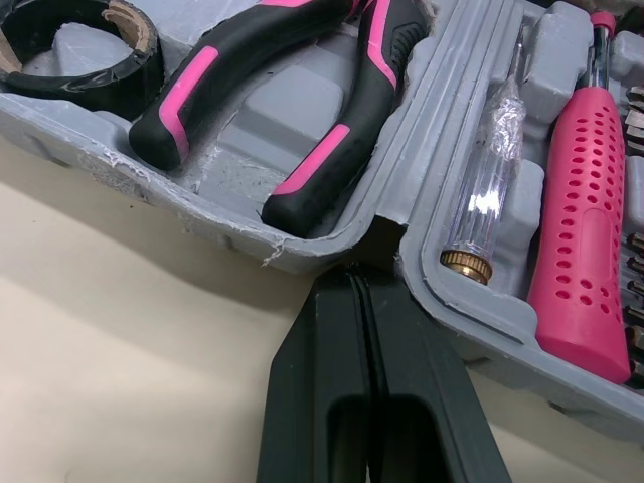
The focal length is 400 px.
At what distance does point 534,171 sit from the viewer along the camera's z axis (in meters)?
0.12

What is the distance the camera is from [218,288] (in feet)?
0.33

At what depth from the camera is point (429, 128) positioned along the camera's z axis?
0.342 feet

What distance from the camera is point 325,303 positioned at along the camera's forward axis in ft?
0.23

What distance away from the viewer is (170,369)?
0.09m

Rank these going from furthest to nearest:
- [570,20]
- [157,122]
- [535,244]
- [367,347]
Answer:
[570,20], [535,244], [157,122], [367,347]

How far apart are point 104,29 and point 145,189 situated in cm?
6.0

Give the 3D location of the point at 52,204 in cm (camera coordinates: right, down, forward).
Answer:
(-7.1, -1.0, 10.4)

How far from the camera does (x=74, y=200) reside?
10.5cm

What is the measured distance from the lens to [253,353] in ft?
0.31

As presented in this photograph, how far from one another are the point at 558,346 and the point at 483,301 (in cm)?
2.1

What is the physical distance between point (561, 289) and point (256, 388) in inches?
2.95

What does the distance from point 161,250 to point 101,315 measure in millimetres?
21

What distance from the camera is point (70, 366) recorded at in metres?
0.09

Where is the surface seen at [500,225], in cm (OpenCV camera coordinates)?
(4.9, -0.5, 10.6)

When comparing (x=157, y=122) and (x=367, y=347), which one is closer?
(x=367, y=347)

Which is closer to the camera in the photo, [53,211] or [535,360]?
[535,360]

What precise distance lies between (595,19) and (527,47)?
0.04m

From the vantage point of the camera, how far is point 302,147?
10.9 cm

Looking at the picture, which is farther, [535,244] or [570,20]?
[570,20]

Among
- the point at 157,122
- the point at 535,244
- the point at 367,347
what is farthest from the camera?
the point at 535,244

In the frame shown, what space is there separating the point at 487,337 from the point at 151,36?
111 mm

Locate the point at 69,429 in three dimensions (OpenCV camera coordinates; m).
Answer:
(-0.053, 0.040, 0.084)
